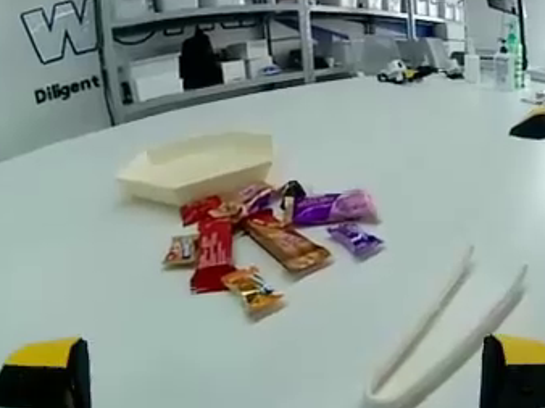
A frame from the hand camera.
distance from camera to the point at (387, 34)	350.7 cm
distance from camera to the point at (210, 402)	14.7 cm
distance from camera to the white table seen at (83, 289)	23.9 cm
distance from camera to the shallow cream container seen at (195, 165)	46.5 cm
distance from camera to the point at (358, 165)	41.3 cm
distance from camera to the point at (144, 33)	225.7 cm
